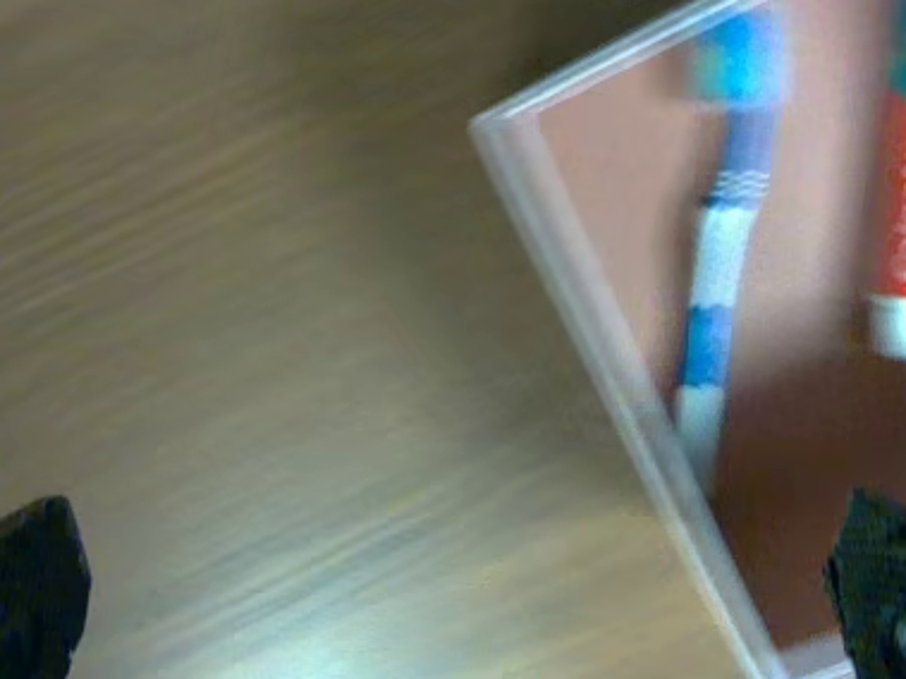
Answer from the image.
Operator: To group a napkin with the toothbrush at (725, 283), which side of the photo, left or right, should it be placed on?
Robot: right
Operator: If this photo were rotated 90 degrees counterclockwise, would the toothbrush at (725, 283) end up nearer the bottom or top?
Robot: top
